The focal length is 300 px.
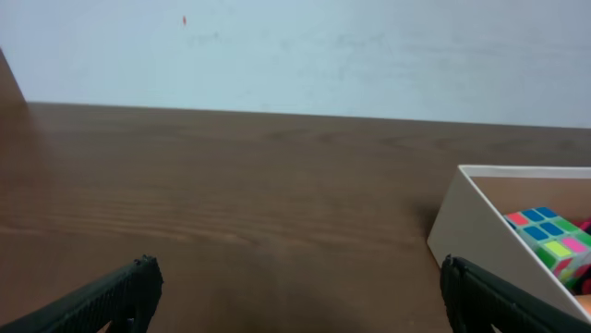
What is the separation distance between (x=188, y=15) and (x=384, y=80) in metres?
0.367

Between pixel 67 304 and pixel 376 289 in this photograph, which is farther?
pixel 376 289

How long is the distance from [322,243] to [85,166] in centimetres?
35.2

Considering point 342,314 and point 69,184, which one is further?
point 69,184

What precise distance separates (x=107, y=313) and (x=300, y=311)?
21.1cm

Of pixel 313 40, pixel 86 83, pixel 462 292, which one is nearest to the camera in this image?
pixel 462 292

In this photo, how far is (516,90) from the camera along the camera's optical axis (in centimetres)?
57.1

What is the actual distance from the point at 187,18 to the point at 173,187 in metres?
0.305

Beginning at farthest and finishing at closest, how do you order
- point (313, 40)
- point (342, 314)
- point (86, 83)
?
1. point (86, 83)
2. point (313, 40)
3. point (342, 314)

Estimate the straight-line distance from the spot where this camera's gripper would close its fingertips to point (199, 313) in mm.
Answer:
196

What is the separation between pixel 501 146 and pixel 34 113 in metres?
0.862

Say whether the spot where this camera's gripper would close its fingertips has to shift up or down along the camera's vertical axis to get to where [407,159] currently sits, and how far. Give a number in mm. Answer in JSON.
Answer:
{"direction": "up", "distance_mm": 46}

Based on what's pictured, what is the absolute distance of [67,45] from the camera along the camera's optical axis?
538 mm

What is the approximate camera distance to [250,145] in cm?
49.1

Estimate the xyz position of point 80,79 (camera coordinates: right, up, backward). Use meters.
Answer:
(-0.418, 0.169, -0.572)

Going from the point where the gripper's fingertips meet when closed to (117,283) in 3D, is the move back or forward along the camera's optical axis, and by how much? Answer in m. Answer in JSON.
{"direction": "back", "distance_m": 0.021}

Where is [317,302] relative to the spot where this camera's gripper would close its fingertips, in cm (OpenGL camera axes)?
(1.8, -8.6, -16.9)

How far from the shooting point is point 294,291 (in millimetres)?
272

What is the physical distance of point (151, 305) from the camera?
3.57 inches

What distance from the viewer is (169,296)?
10.31 inches

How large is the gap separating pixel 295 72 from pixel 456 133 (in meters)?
0.325

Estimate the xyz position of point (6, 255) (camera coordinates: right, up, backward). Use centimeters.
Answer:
(-28.3, -8.6, -28.9)

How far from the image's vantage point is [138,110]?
23.07 inches

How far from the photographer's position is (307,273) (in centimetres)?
28.9

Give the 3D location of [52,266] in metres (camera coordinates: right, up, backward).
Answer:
(-0.232, -0.094, -0.280)

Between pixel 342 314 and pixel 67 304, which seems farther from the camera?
pixel 342 314

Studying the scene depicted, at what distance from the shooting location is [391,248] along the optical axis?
321mm
